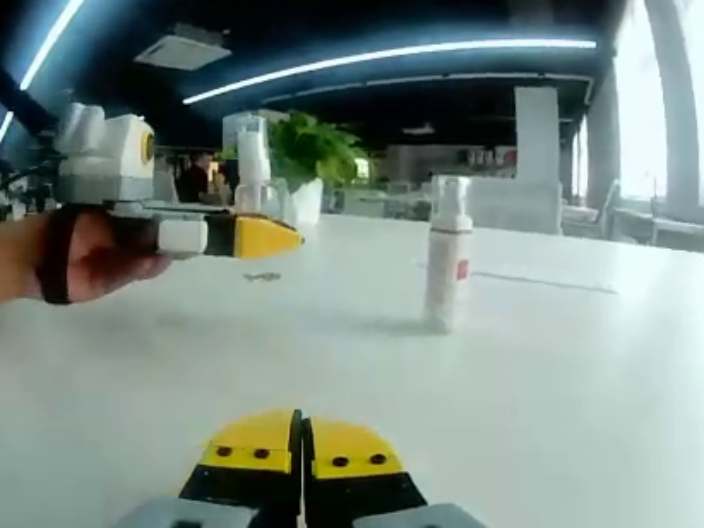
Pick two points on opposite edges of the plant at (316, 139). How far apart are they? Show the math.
Real span ≈ 15.8 cm
Opposite edges: (314, 116), (320, 176)
Apparent span = sqrt((320 - 314)^2 + (176 - 116)^2) = 60 px
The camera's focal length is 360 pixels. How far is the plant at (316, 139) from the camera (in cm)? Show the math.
Depth = focal length * real span / apparent span = 360 * 15.8 / 60 = 94.8 cm
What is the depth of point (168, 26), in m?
3.137
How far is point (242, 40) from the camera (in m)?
3.553
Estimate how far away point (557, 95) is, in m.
4.038
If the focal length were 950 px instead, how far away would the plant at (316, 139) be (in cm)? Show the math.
Depth = focal length * real span / apparent span = 950 * 15.8 / 60 = 250.2 cm
